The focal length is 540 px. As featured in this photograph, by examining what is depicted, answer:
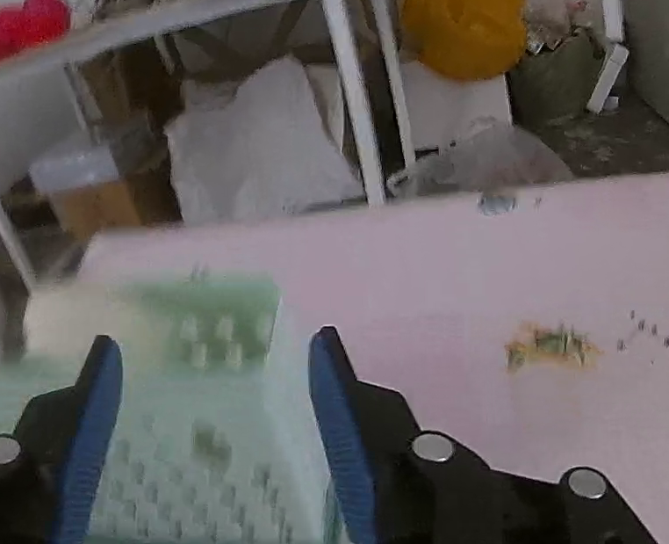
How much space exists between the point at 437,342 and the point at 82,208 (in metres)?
1.327

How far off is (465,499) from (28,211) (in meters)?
2.166

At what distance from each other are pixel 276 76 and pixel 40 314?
1.403 m

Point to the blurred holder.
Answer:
(209, 427)

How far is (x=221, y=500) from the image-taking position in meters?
0.221

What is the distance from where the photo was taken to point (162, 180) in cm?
153.8

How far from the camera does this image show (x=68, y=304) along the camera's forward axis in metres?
0.230

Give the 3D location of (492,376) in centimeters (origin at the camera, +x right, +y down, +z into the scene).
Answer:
(10.5, 6.8, 34.1)

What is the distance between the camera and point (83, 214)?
4.701 feet

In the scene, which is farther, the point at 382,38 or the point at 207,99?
the point at 207,99

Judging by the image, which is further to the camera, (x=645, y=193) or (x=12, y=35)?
(x=12, y=35)

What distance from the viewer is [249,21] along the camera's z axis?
6.268ft

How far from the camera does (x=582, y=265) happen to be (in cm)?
40.9

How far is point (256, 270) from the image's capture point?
509 mm

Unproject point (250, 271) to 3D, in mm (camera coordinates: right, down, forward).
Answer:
(-80, -1, 512)

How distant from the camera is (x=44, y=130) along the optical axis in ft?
6.936

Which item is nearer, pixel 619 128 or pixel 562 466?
pixel 562 466

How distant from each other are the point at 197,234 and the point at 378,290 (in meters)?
0.253
